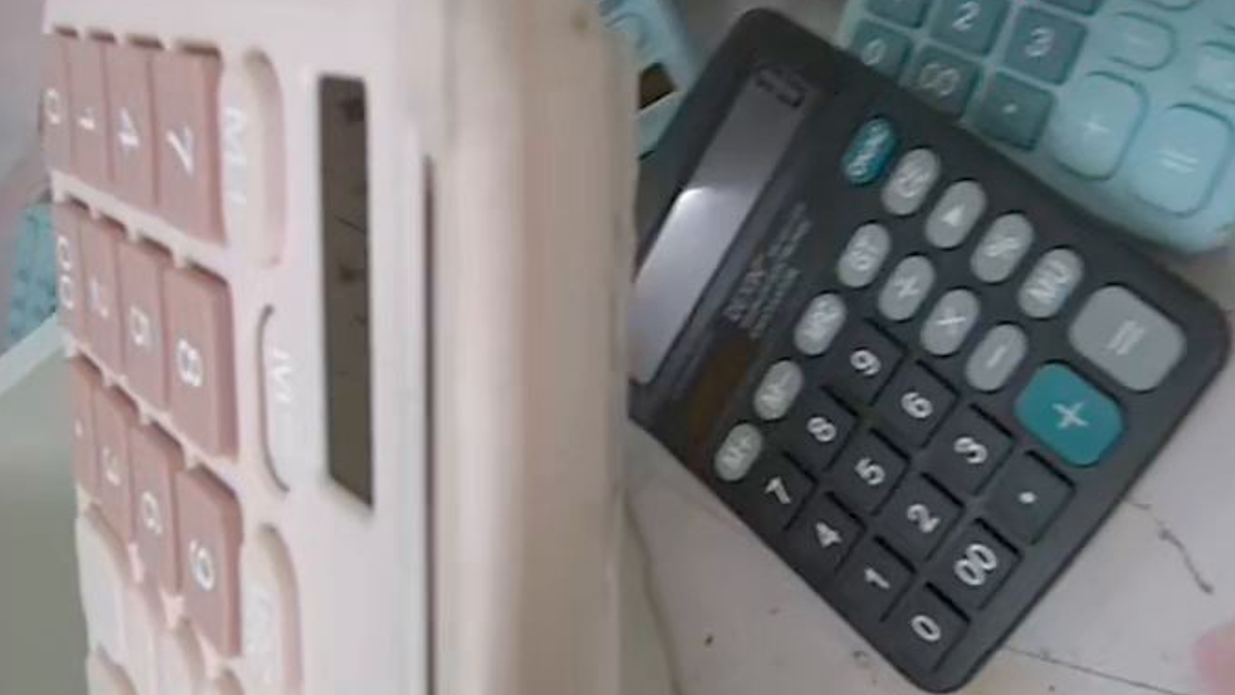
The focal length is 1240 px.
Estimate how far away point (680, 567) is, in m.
0.40
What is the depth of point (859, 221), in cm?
33.6
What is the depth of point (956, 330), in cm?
32.0
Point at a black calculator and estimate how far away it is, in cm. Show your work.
Position in the image: (921, 359)
Edges: (739, 513), (1008, 158)
Span in pixels = √((1008 - 739)² + (513 - 158)²) = 445 px
True span ≈ 11.6 cm
Depth = focal length × true span / span in pixels = 1240 × 11.6 / 445 = 32.3 cm
